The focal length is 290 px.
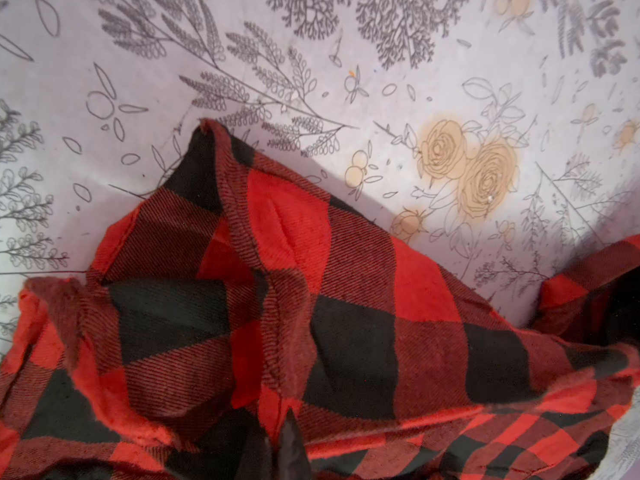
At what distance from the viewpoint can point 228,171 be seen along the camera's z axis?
0.332 ft

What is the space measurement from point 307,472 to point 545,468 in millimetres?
408

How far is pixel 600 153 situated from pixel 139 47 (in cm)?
27.1

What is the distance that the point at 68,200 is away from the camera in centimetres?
9.2

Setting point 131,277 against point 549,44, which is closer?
point 131,277

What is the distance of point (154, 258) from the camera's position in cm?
10.6

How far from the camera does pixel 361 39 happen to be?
121mm

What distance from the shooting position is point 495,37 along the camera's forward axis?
0.153 m

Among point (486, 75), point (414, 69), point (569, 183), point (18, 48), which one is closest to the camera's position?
point (18, 48)

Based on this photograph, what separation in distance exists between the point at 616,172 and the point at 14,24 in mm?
333

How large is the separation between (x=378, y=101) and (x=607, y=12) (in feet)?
0.463

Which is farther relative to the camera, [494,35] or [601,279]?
[601,279]

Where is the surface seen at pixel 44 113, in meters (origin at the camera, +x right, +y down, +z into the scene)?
(-0.089, -0.038, 0.082)

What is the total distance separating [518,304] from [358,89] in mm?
204

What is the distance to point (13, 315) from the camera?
9.4 centimetres

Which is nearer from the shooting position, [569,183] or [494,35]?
[494,35]

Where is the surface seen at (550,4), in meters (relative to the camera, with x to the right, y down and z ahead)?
(0.108, -0.105, 0.160)

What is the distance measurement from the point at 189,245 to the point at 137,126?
4.4cm

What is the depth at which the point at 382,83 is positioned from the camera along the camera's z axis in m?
0.132

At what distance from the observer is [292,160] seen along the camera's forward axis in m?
0.124

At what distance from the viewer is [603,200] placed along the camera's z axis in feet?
0.788

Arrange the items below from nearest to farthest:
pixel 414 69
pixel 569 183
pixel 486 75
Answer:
pixel 414 69 < pixel 486 75 < pixel 569 183

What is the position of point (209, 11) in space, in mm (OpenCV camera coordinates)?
(-37, -71, 95)
